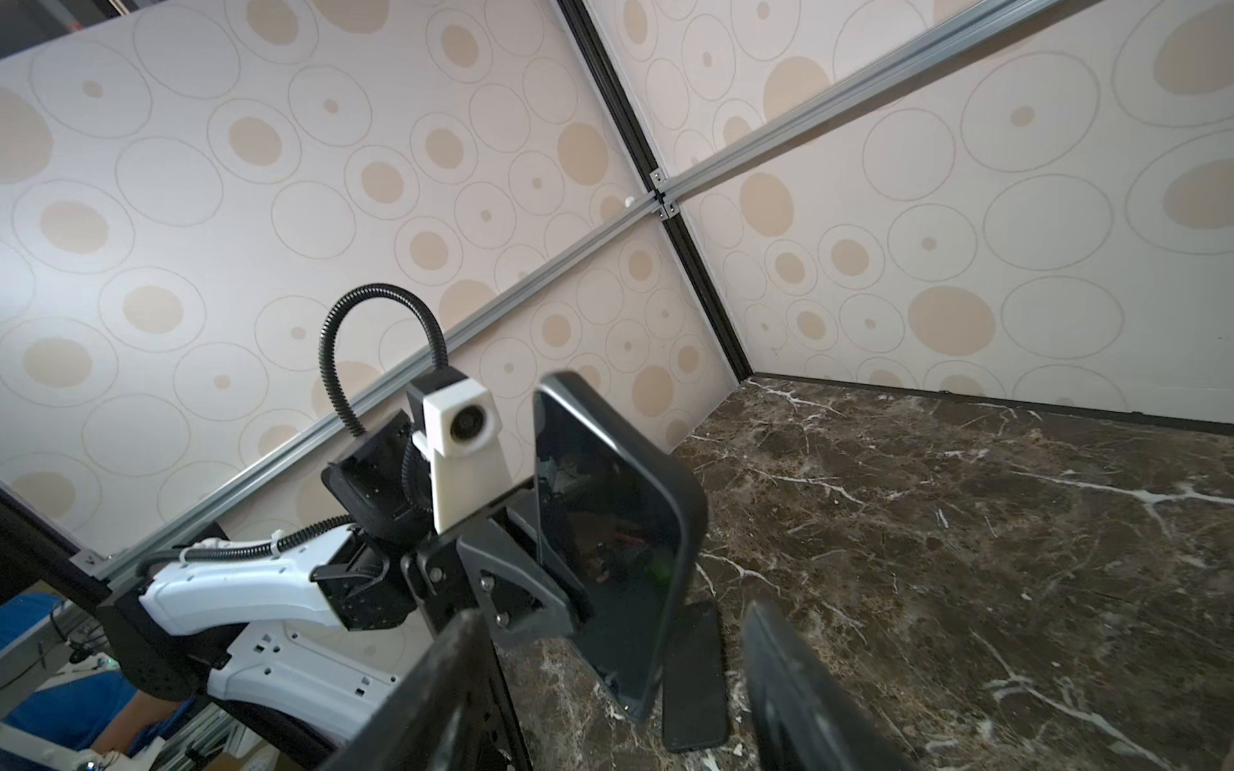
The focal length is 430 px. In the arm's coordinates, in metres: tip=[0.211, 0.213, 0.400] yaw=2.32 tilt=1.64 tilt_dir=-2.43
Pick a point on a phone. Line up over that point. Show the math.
Phone: pixel (623, 502)
Where the gripper would land: below the image
Gap right in the image ≈ 0.003 m
Gap up in the image ≈ 0.041 m
Image right, in the arm's axes = (cos(yaw), sin(yaw)) = (cos(2.32), sin(2.32)) = (-0.681, 0.732)
Image up, in the arm's axes = (-sin(yaw), cos(yaw)) = (-0.732, -0.681)
Move = gap right × image right + gap up × image up = 0.003 × (-0.681, 0.732) + 0.041 × (-0.732, -0.681) = (-0.032, -0.026) m
Target = tip + move = (0.211, 0.213) + (-0.032, -0.026) = (0.179, 0.187) m
Distance to move = √((-0.032)² + (-0.026)²) = 0.041 m
Lined up already (within 0.02 m)? 0.041 ≥ 0.02, so no
